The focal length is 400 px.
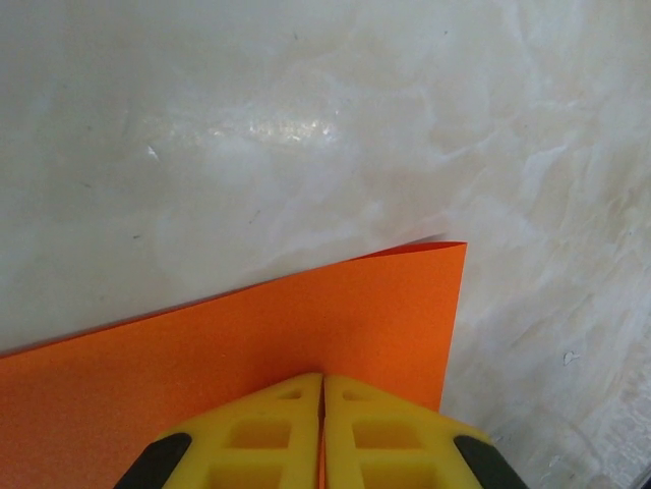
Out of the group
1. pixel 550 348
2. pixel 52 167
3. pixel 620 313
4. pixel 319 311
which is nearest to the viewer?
pixel 52 167

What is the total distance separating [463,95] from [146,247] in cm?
7.4

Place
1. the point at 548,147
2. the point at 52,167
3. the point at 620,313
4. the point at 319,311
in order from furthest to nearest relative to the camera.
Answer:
the point at 620,313 → the point at 548,147 → the point at 319,311 → the point at 52,167

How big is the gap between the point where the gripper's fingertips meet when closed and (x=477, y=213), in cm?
6.1

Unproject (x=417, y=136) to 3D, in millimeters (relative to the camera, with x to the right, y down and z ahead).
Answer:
(21, -24, 86)

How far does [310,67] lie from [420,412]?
0.210ft

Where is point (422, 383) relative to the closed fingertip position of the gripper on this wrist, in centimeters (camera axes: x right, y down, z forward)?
(2.9, 0.4, 2.0)

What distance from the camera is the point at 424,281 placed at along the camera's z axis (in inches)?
3.88

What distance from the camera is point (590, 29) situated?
10.9 centimetres

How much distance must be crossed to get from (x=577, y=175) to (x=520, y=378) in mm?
78

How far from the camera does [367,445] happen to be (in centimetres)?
7.3

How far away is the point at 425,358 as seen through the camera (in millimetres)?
110

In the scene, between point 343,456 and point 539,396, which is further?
point 539,396

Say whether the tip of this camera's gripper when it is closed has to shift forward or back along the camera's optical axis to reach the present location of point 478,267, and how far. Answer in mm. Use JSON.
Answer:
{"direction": "forward", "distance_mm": 21}

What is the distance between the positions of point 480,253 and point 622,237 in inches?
3.83

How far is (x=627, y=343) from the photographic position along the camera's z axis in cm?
21.5

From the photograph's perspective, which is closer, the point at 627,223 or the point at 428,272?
the point at 428,272

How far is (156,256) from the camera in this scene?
6.4 cm

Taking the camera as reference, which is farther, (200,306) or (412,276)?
(412,276)

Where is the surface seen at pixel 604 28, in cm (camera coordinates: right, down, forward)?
(8.1, -6.3, 11.3)

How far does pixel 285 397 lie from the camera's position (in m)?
0.079

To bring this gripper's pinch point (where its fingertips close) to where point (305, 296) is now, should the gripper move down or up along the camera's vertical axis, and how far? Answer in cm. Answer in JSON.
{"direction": "up", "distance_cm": 2.4}

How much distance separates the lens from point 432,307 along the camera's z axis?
104 mm

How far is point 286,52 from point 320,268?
1.58 inches

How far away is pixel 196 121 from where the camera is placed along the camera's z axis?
0.061 meters

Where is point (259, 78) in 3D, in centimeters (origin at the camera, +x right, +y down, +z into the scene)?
(-1.0, -2.7, 6.4)

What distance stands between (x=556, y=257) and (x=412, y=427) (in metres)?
0.101
